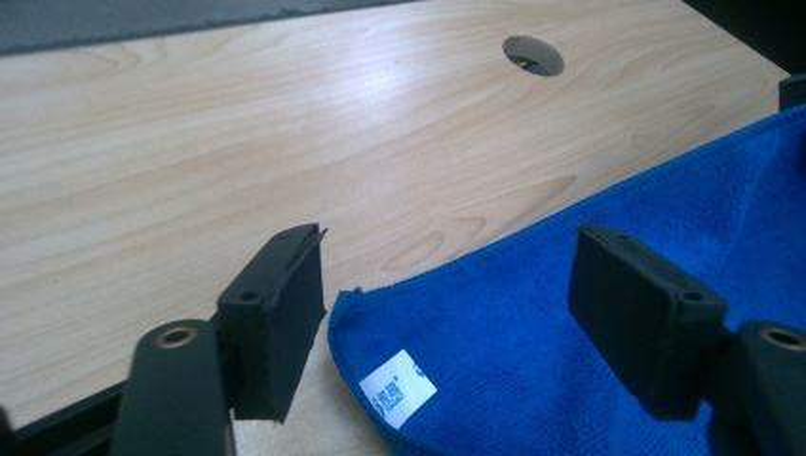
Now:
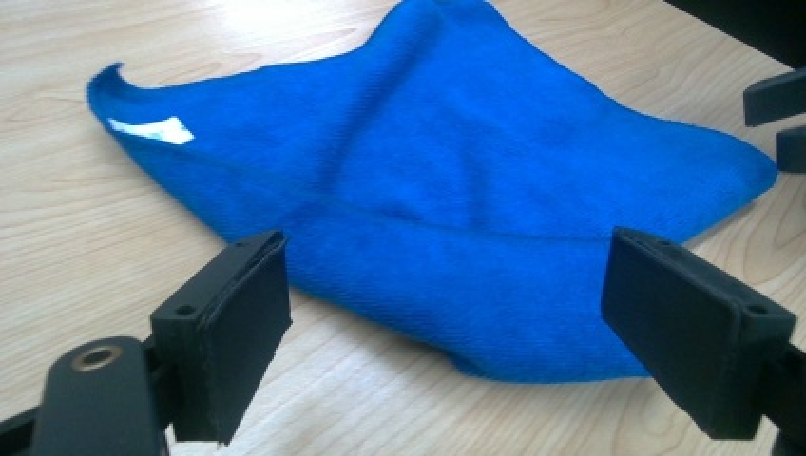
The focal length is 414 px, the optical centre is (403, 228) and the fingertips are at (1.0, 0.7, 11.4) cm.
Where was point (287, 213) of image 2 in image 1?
out of view
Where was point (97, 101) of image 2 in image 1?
[336, 343]
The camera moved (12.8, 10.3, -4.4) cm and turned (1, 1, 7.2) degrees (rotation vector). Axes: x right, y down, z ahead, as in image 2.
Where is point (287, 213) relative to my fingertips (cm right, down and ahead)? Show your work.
In image 1: out of view, so can't triangulate
Depth by eye ≈ 17.0 cm
Right of the camera = (x - centre x) · depth / focal length = (287 - 403) · 17.0 / 414 = -4.8 cm
Down from the camera = (y - centre y) · depth / focal length = (213 - 228) · 17.0 / 414 = -0.6 cm
Offset = (right, down, depth) - fingertips = (-4.8, -0.6, 17.0) - (1.0, 0.7, 11.4) = (-5.8, -1.3, 5.6) cm
If I closed now, would that point be between the fingertips? no
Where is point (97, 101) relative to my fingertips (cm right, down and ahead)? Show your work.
In image 1: (336, 343)
Lens distortion: small
With the camera's turn undone = (336, 343) rotated by (-1, -1, -7.2) degrees = (344, 359)
Shift in y = 359 - 101 = 258 px
Pixels from centre = 359 - 228 = 131 px
Depth = (focal length · move down - pixels from centre · move ahead) / shift = (414 · 10.3 - 131 · (-4.4)) / 258 = (4264.2 - (-576.4)) / 258 = 4840.6 / 258 = 18.8 cm
Right of the camera ≈ -14.1 cm
Down from the camera ≈ -5.8 cm
Offset = (right, down, depth) - fingertips = (-14.1, -5.8, 18.8) - (1.0, 0.7, 11.4) = (-15.1, -6.5, 7.4) cm
If I closed now, would that point be between the fingertips? no
